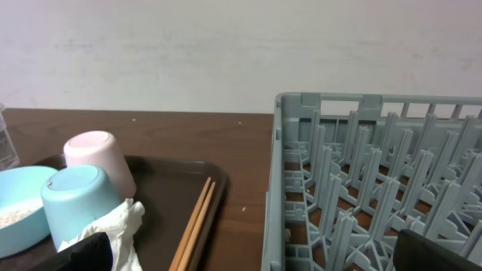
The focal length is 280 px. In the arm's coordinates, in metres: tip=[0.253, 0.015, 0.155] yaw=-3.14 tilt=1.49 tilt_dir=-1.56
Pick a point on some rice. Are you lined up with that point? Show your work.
Rice: pixel (16, 211)
Spot straight below the gripper: below the image
Offset right in the image ≈ -0.294 m
Offset up in the image ≈ 0.189 m
Image right, in the arm's axes = (cos(yaw), sin(yaw)) = (cos(-3.14), sin(-3.14)) = (-1.000, -0.002)
Image up, in the arm's axes = (-sin(yaw), cos(yaw)) = (0.002, -1.000)
Move = offset right × image right + offset up × image up = -0.294 × (-1.000, -0.002) + 0.189 × (0.002, -1.000) = (0.294, -0.188) m
Target = tip + move = (0.253, 0.015) + (0.294, -0.188) = (0.547, -0.173) m
Distance to move = √(0.294² + (-0.188)²) = 0.349 m
Lined up (within 0.02 m)? 0.349 ≥ 0.02, so no
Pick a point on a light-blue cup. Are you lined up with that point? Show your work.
Light-blue cup: pixel (81, 197)
Spot straight below the gripper: below the image
Offset right in the image ≈ -0.155 m
Offset up in the image ≈ 0.126 m
Image right, in the arm's axes = (cos(yaw), sin(yaw)) = (cos(-3.14), sin(-3.14)) = (-1.000, -0.002)
Image up, in the arm's axes = (-sin(yaw), cos(yaw)) = (0.002, -1.000)
Move = offset right × image right + offset up × image up = -0.155 × (-1.000, -0.002) + 0.126 × (0.002, -1.000) = (0.155, -0.126) m
Target = tip + move = (0.253, 0.015) + (0.155, -0.126) = (0.408, -0.111) m
Distance to move = √(0.155² + (-0.126)²) = 0.200 m
Lined up (within 0.02 m)? 0.200 ≥ 0.02, so no
